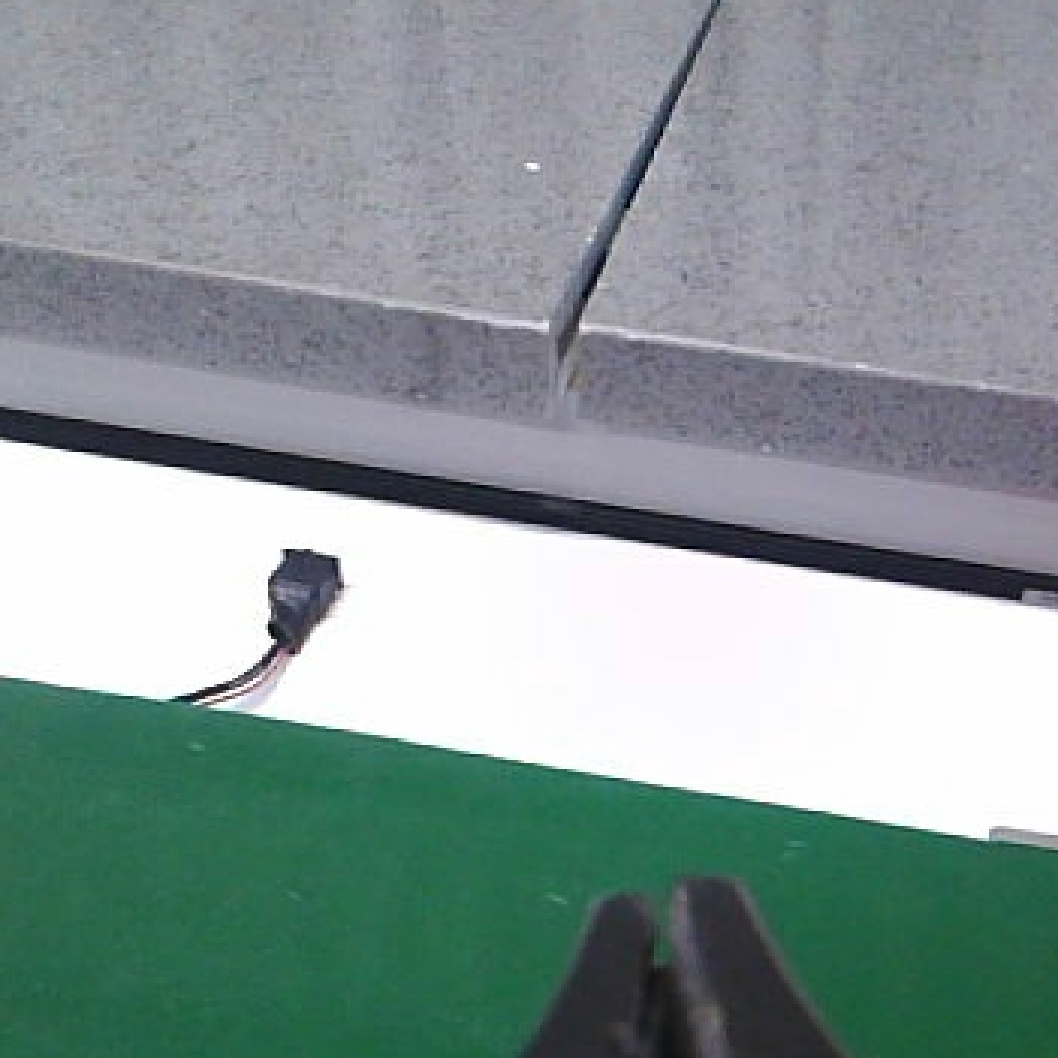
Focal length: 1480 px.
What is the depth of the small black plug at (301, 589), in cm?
51.9
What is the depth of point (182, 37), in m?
0.639
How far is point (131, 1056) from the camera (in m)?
0.319
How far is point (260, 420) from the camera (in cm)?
56.1
